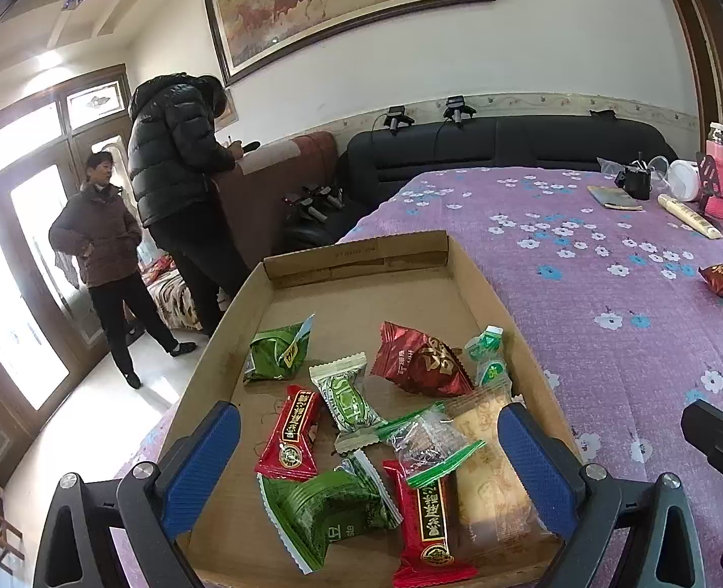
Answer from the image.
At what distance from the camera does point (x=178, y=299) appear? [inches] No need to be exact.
64in.

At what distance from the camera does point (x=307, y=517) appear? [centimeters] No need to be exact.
The depth is 10cm.

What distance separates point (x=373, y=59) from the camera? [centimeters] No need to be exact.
Roughly 147cm from the viewpoint.

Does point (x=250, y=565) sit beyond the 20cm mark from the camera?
No

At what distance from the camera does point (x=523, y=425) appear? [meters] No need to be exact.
I'd say 0.08m.

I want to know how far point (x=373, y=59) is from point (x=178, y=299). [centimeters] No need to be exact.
Somewhere around 181cm.

